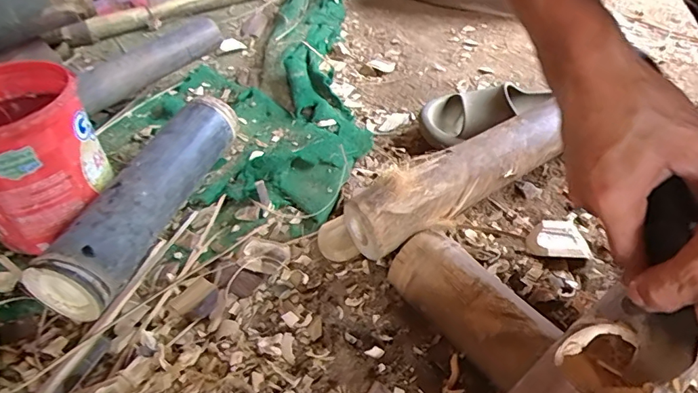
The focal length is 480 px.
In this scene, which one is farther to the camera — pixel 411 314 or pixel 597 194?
pixel 411 314

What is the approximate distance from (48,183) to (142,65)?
0.26 meters

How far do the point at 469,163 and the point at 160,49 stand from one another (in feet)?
1.55

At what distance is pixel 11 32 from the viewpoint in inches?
19.73

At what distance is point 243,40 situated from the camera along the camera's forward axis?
89.3cm

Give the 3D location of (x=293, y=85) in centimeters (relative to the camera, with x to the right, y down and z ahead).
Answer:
(-8.3, -16.6, 71.0)

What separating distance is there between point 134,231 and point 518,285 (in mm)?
370

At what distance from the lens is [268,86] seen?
730 millimetres

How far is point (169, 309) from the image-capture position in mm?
435

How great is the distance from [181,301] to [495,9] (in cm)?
79.5

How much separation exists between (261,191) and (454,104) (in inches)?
11.19

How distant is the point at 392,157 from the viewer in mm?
596

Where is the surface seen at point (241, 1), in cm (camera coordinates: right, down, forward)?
(-23.4, -42.6, 104.1)

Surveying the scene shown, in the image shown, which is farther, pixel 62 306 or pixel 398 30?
pixel 398 30

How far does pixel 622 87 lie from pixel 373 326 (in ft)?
0.90

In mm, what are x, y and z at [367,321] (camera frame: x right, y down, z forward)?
(17, 112, 428)

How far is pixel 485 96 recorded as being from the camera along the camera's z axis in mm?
598

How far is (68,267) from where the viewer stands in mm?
405

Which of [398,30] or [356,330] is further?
[398,30]

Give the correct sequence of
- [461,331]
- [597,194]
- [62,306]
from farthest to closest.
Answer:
1. [62,306]
2. [461,331]
3. [597,194]

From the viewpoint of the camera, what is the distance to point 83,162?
48.5 centimetres

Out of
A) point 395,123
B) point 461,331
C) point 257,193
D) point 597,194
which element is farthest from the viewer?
point 395,123

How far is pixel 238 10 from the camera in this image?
1015 millimetres
